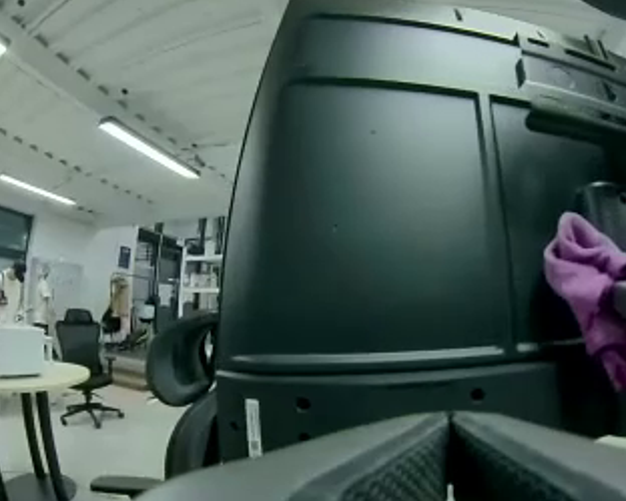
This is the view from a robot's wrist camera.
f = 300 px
**Question:** Now determine: the surface at [402, 59] or the surface at [179, 125], which is farther from the camera? Answer in JSON.
**Answer:** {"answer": "surface at [179, 125]"}

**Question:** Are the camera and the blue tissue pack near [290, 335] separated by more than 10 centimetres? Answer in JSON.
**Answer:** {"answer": null}

**Question:** Where in the image do you see any cloth, and how far from the camera (in cm)? Answer in JSON.
**Answer:** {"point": [594, 289], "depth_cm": 18.2}

